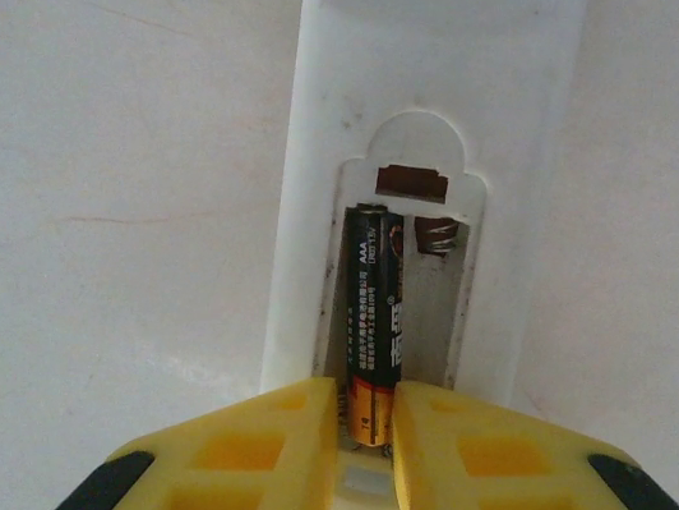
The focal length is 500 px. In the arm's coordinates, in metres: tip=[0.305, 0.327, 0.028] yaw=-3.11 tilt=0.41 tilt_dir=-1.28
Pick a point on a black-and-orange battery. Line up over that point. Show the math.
Black-and-orange battery: at (374, 298)
Spot straight below the gripper: (368, 400)
Error right in the picture ~ 0.002 m
Error up in the picture ~ 0.021 m
Picture right, in the arm's axes = (cos(yaw), sin(yaw)) = (cos(-3.11), sin(-3.11)) = (-1.000, -0.032)
Picture up, in the arm's axes = (-sin(yaw), cos(yaw)) = (0.032, -1.000)
Move = error right * picture right + error up * picture up = 0.002 * (-1.000, -0.032) + 0.021 * (0.032, -1.000) = (-0.001, -0.021) m
Goal = tip + move = (0.305, 0.327) + (-0.001, -0.021) = (0.304, 0.306) m
Distance to move = sqrt((-0.001)**2 + (-0.021)**2) = 0.021 m
Already lined up (within 0.02 m)? 0.021 >= 0.02, so no
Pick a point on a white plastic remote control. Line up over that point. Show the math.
White plastic remote control: at (440, 68)
Spot straight below the gripper: (368, 400)
Error right in the picture ~ 0.012 m
Error up in the picture ~ 0.060 m
Picture right, in the arm's axes = (cos(yaw), sin(yaw)) = (cos(-3.11), sin(-3.11)) = (-1.000, -0.032)
Picture up, in the arm's axes = (-sin(yaw), cos(yaw)) = (0.032, -1.000)
Move = error right * picture right + error up * picture up = 0.012 * (-1.000, -0.032) + 0.060 * (0.032, -1.000) = (-0.010, -0.060) m
Goal = tip + move = (0.305, 0.327) + (-0.010, -0.060) = (0.295, 0.267) m
Distance to move = sqrt((-0.010)**2 + (-0.060)**2) = 0.061 m
Already lined up (within 0.02 m)? 0.061 >= 0.02, so no
